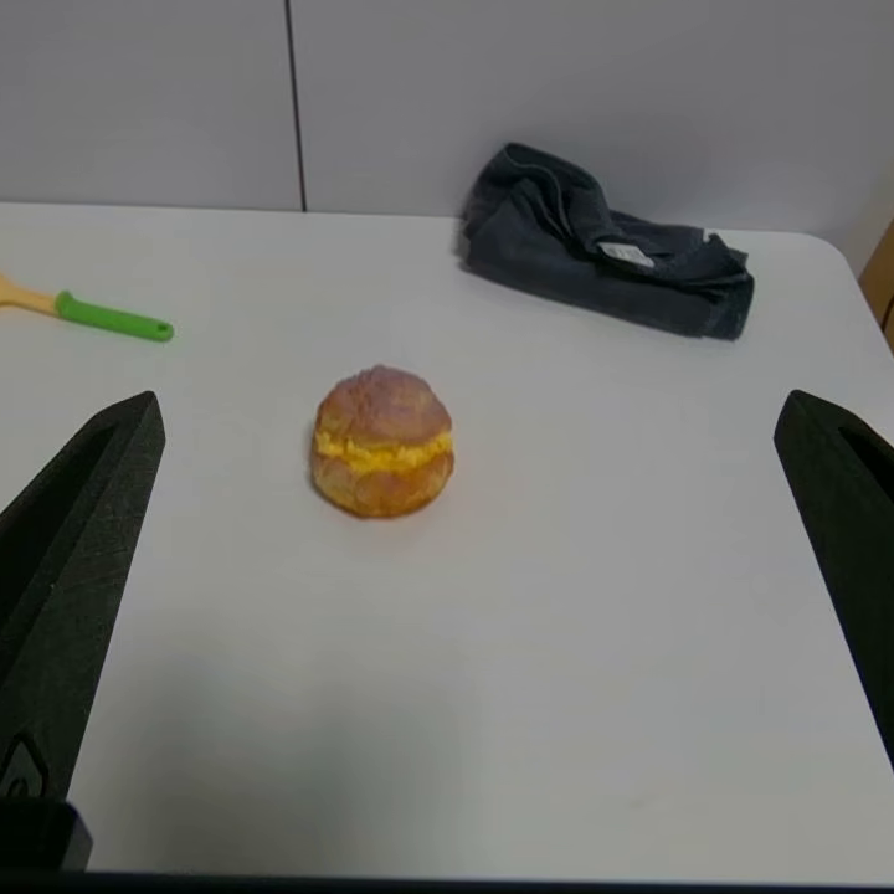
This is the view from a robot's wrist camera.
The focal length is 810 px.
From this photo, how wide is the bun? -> Approx. 0.069 metres.
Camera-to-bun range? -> Approx. 0.392 metres.
